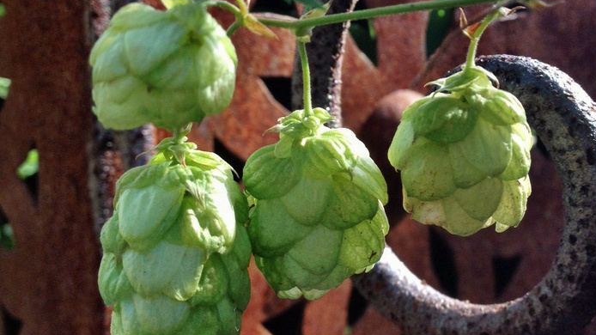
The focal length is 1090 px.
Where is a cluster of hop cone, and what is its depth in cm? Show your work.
Position in the image: (279, 197)
Opposite edges: (108, 220), (528, 149)
Apparent size = √((528 - 108)² + (220 - 149)²) = 426 px
Physical size ≈ 7.9 cm
Depth = focal length × physical size / apparent size = 1090 × 7.9 / 426 = 20.2 cm
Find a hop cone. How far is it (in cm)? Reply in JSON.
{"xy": [177, 265], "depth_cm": 19.6}
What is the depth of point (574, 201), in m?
0.233
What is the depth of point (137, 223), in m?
0.196
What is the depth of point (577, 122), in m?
0.234
